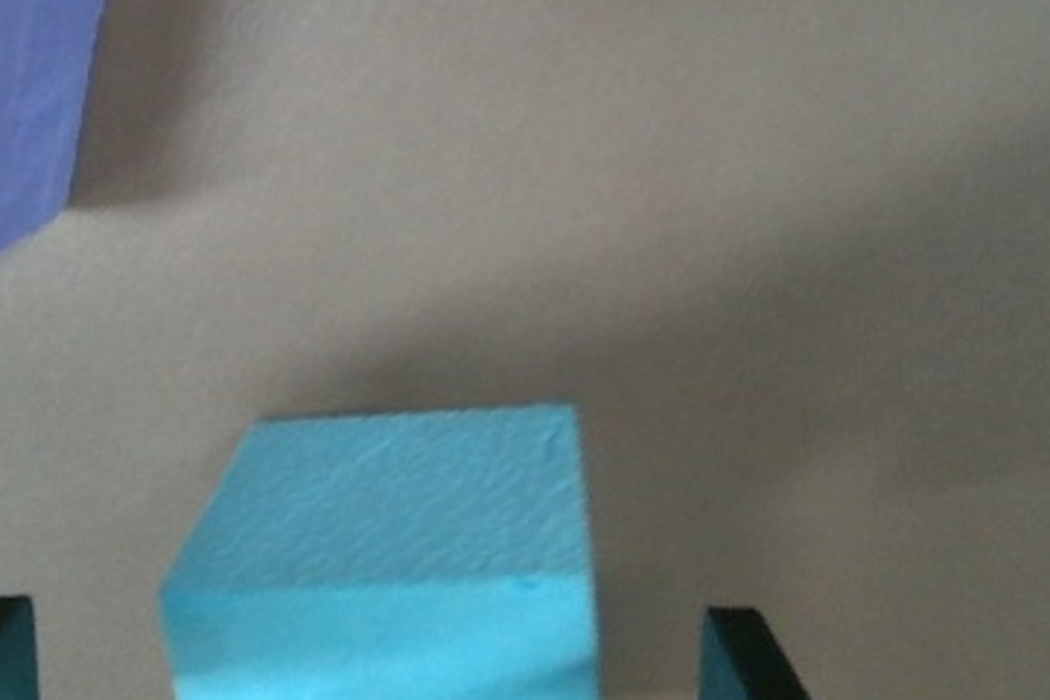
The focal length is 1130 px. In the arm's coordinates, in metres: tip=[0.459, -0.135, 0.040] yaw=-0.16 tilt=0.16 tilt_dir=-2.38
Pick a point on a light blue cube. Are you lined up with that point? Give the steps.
Light blue cube: pixel (389, 663)
Going straight down, the gripper lands at: (369, 664)
Error right in the picture: about 0.005 m
Error up in the picture: about 0.008 m
Picture right, in the arm's axes = (cos(yaw), sin(yaw)) = (cos(-0.16), sin(-0.16)) = (0.987, -0.159)
Picture up, in the arm's axes = (-sin(yaw), cos(yaw)) = (0.159, 0.987)
Move = error right * picture right + error up * picture up = 0.005 * (0.987, -0.159) + 0.008 * (0.159, 0.987) = (0.006, 0.007) m
Target = tip + move = (0.459, -0.135) + (0.006, 0.007) = (0.465, -0.128) m
Distance to move = sqrt(0.006^2 + 0.007^2) = 0.009 m
Lined up (within 0.02 m)? 0.009 < 0.02, so yes
